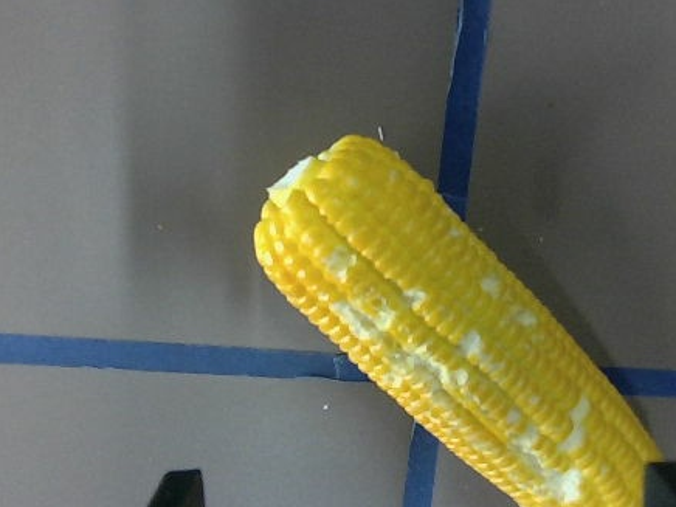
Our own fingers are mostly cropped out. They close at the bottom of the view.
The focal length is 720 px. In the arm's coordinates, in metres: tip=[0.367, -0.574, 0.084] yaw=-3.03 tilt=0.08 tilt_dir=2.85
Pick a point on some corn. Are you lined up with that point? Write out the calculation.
Corn: at (360, 244)
Spot straight below the gripper: (397, 410)
Gap right in the image ≈ -0.010 m
Gap up in the image ≈ 0.050 m
Image right, in the arm's axes = (cos(yaw), sin(yaw)) = (cos(-3.03), sin(-3.03)) = (-0.994, -0.111)
Image up, in the arm's axes = (-sin(yaw), cos(yaw)) = (0.111, -0.994)
Move = gap right × image right + gap up × image up = -0.010 × (-0.994, -0.111) + 0.050 × (0.111, -0.994) = (0.015, -0.049) m
Goal = tip + move = (0.367, -0.574) + (0.015, -0.049) = (0.382, -0.623) m
Distance to move = √(0.015² + (-0.049)²) = 0.051 m
Lined up (within 0.02 m)? 0.051 ≥ 0.02, so no
